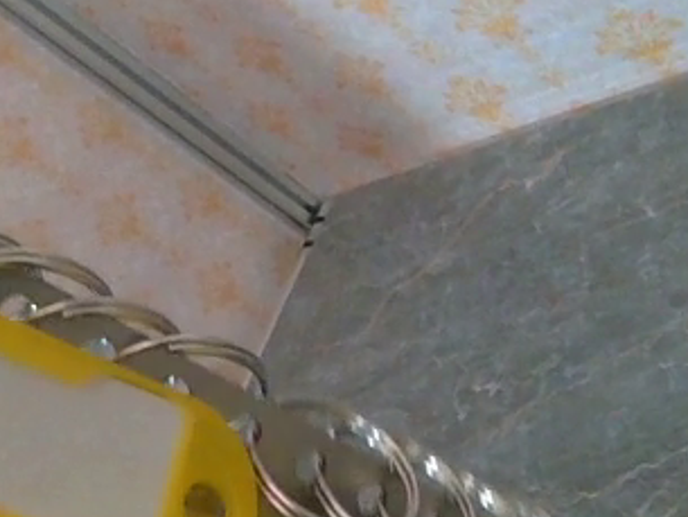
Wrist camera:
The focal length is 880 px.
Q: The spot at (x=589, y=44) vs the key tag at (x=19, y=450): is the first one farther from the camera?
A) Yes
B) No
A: A
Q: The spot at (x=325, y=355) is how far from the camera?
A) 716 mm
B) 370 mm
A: A
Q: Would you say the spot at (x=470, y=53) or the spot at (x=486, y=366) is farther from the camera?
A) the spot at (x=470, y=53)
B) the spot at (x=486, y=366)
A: A
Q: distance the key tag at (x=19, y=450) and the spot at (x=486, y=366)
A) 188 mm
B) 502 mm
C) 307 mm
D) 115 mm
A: B
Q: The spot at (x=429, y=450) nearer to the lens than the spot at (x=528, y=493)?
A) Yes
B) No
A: B
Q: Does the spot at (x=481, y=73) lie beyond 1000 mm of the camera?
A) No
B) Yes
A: A
